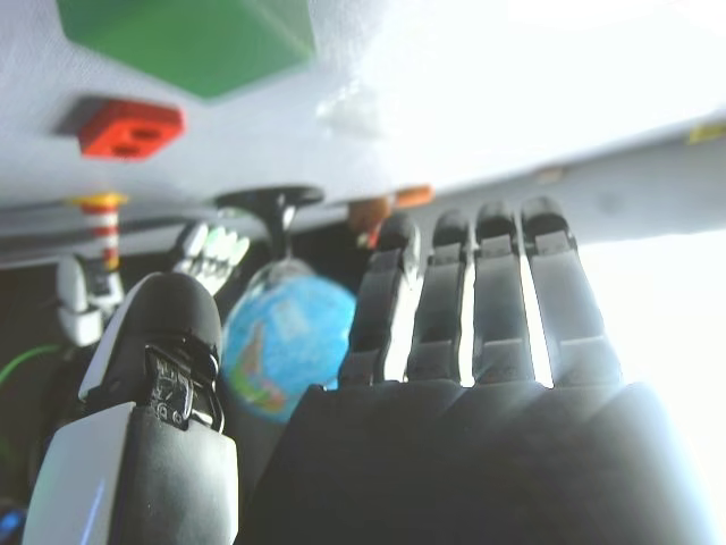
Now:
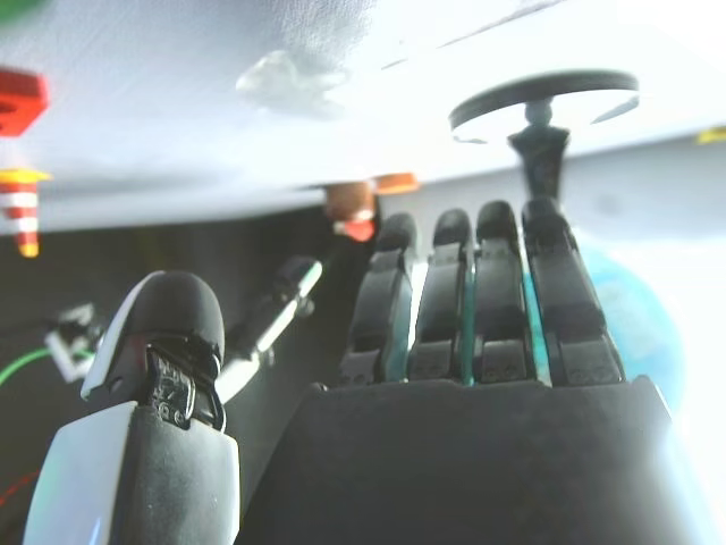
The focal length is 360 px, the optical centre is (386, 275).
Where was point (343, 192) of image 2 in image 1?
[364, 207]
